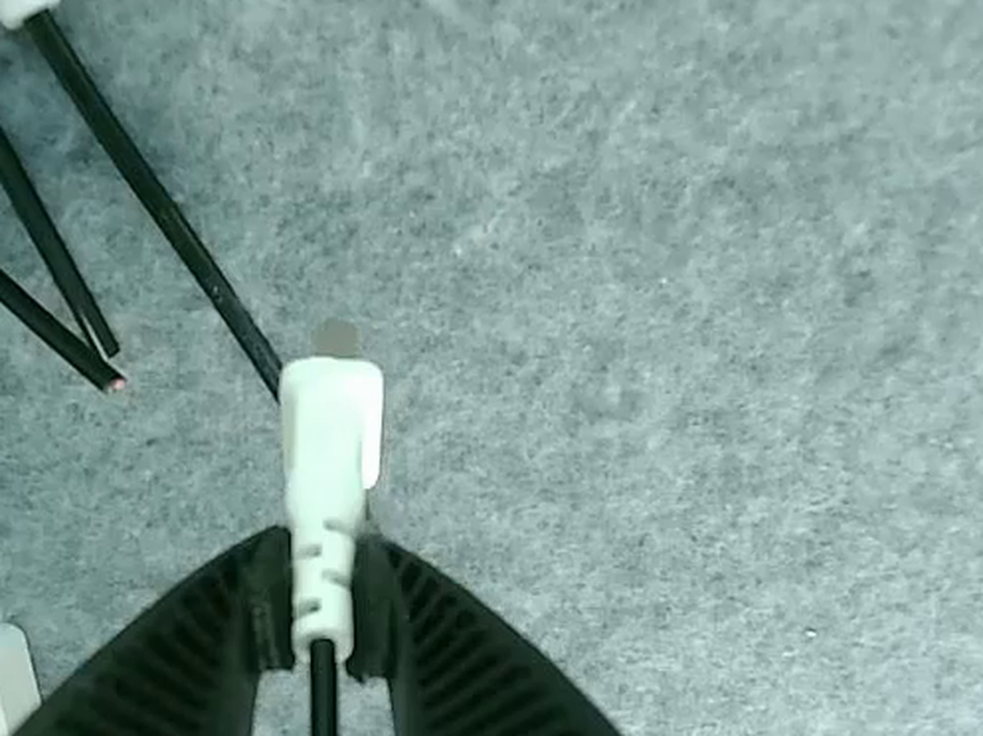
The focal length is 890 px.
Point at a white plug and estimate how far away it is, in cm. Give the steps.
Position in the image: (333, 394)
Edge pixels: (332, 359), (332, 640)
Apparent size = 640 − 359 = 281 px
Physical size ≈ 4.0 cm
Distance from the camera = focal length × physical size / apparent size = 890 × 4.0 / 281 = 12.7 cm
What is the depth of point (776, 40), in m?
0.169
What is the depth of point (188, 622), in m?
0.106
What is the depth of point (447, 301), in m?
0.187
